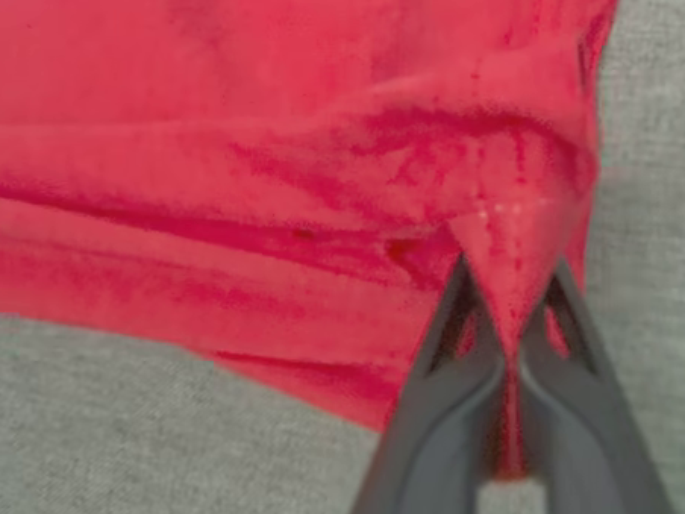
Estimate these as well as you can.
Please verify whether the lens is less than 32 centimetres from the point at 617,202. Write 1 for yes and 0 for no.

1

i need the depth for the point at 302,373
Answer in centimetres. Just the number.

15.4

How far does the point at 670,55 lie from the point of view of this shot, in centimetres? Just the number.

13.6

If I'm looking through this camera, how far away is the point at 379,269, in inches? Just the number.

5.6

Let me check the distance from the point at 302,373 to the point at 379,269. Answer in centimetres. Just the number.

2.8

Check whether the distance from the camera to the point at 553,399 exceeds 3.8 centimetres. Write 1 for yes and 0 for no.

1

